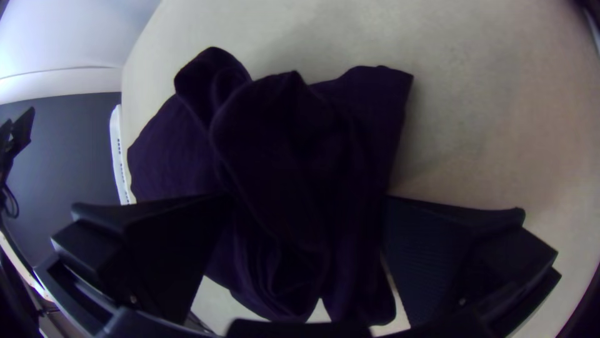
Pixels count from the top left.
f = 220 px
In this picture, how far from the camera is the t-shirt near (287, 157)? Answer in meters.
0.081 m

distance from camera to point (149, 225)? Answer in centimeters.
4.5 cm

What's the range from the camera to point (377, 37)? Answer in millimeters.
103 mm

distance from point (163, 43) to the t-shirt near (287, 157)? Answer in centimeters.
33.8 cm

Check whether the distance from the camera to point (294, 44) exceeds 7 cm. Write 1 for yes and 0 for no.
1

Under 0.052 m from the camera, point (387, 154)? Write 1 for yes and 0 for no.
0

